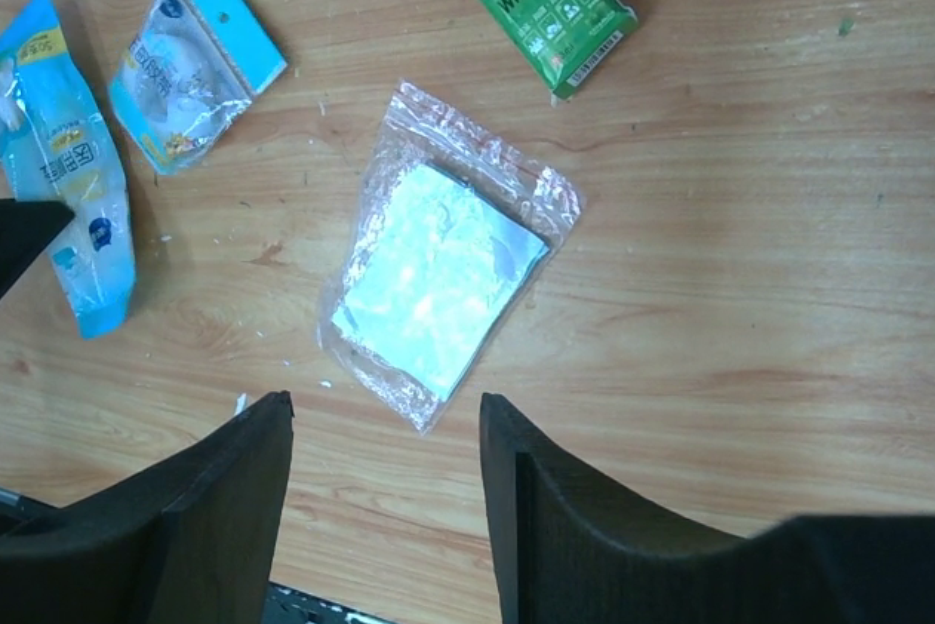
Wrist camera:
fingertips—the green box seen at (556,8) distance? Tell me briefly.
Around 15.1 centimetres, I'd say.
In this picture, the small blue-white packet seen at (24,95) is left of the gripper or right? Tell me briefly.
Left, judging by the image.
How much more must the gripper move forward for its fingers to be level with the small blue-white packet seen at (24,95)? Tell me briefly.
About 23.7 centimetres.
